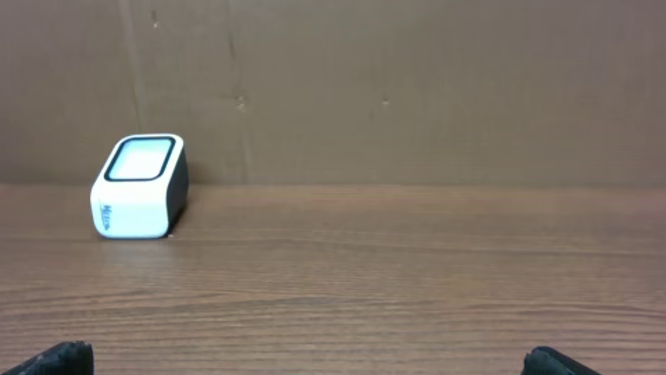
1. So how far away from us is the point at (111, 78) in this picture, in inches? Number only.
23.7
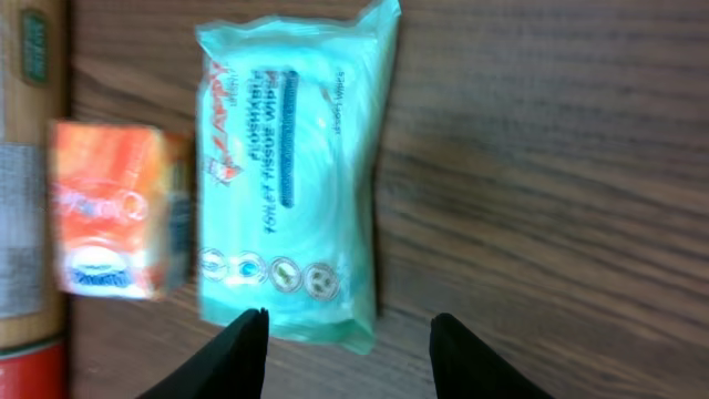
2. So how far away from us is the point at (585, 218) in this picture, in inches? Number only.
5.1
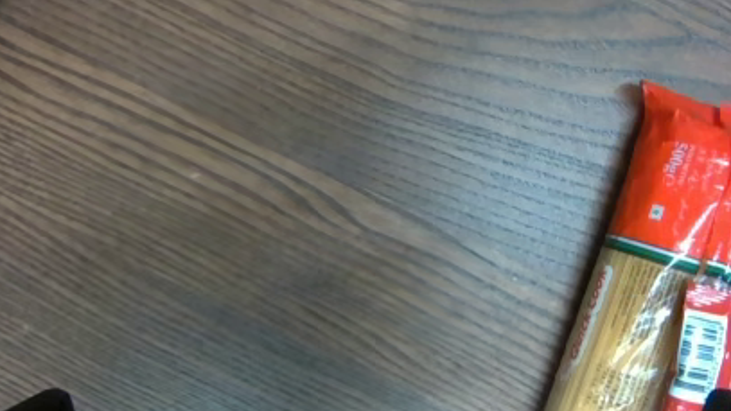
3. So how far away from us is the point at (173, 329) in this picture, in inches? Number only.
10.2
